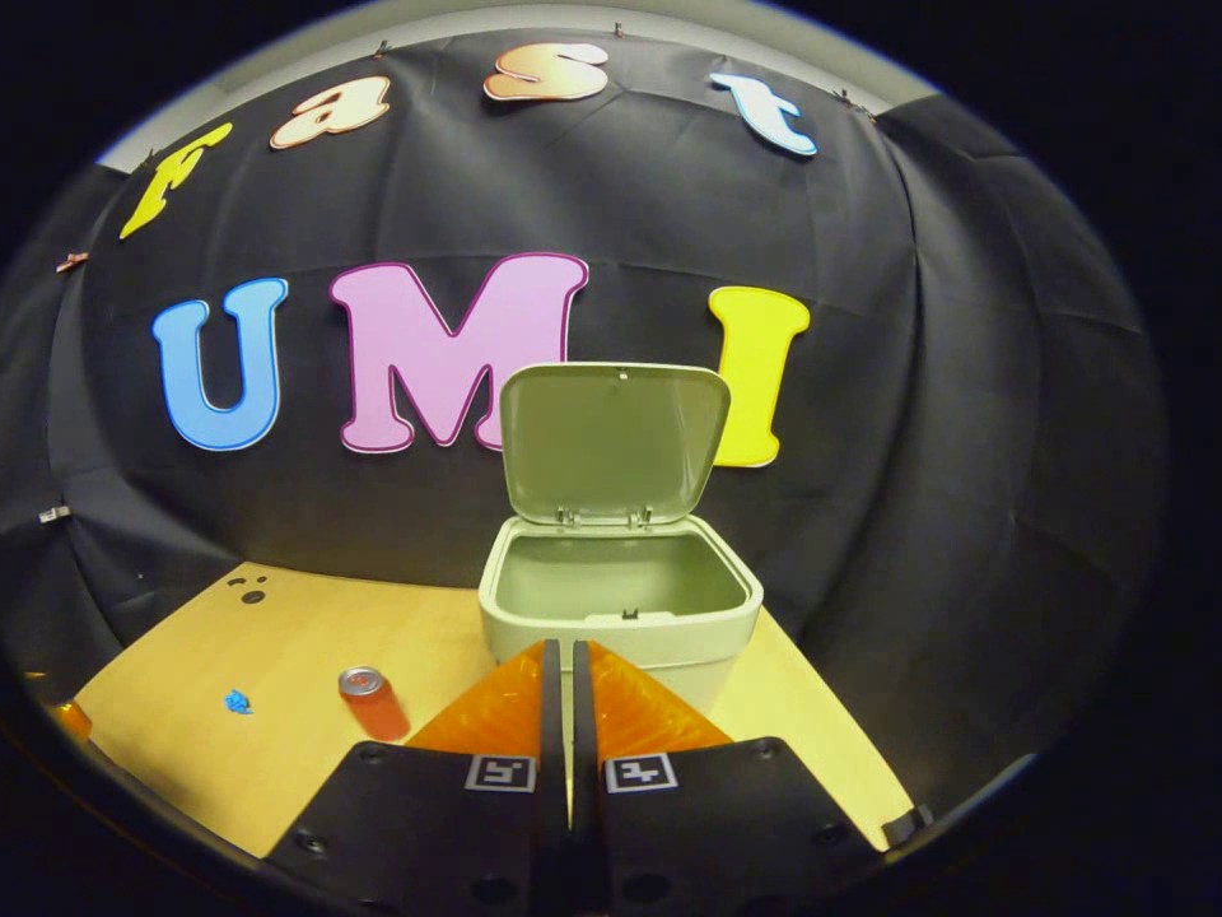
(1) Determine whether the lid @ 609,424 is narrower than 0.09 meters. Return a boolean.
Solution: False
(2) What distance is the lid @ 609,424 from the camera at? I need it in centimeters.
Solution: Approximately 33.4 centimeters
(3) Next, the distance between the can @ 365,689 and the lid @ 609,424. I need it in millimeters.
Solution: Approximately 382 millimeters
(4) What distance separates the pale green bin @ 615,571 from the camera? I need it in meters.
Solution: Approximately 0.412 meters
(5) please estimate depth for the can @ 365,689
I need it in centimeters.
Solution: Approximately 32.9 centimeters
